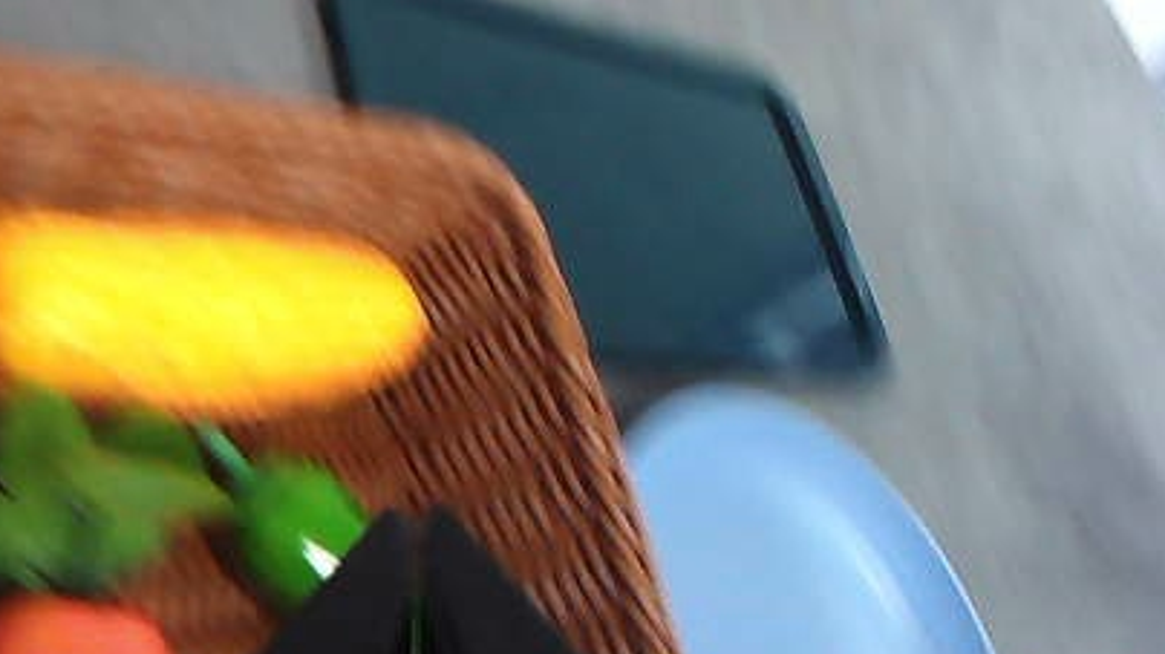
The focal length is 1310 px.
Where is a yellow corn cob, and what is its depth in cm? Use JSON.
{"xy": [168, 312], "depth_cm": 28.9}
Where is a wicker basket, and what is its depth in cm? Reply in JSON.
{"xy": [494, 430], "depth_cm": 36.3}
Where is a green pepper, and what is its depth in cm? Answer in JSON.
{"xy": [301, 517], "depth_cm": 30.5}
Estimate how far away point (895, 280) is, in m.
0.623
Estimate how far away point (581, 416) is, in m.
0.351
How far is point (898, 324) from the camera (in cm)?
60.6
